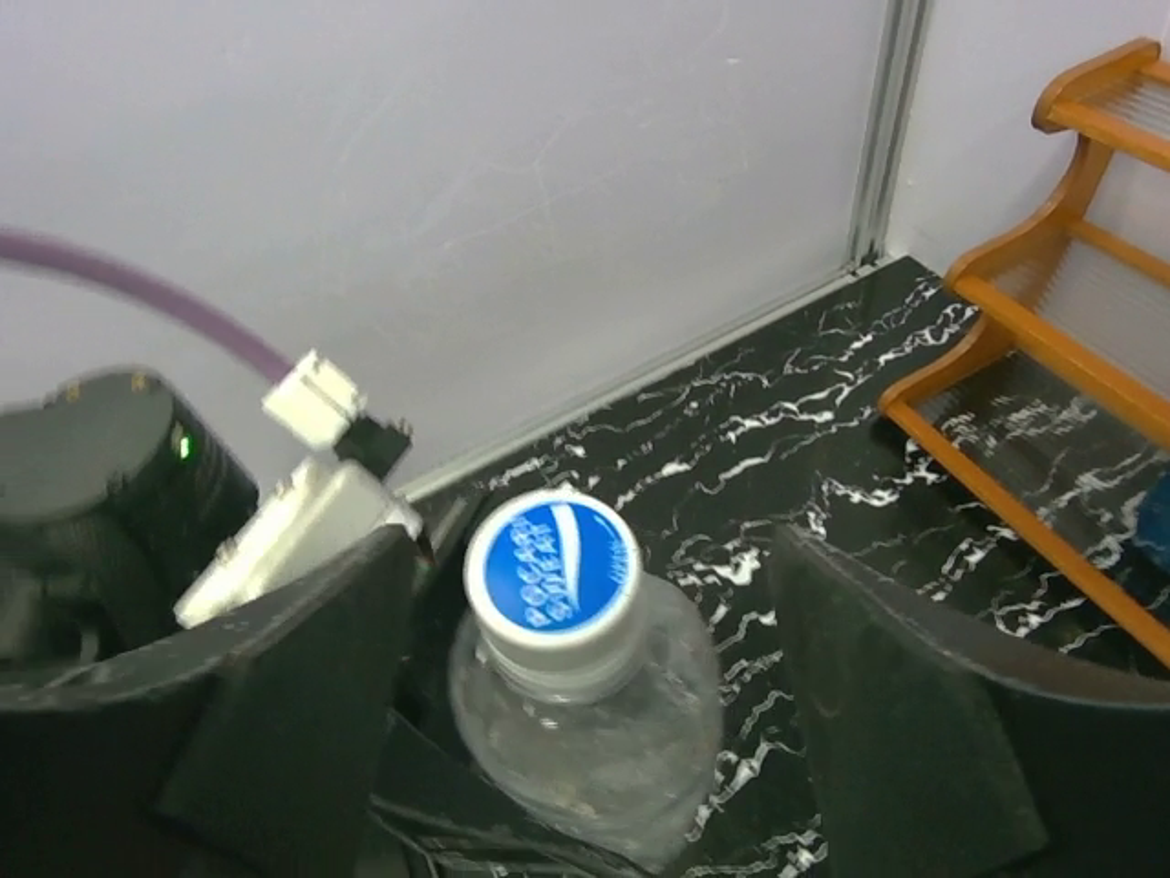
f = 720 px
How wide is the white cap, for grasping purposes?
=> Approximately 2.7 centimetres
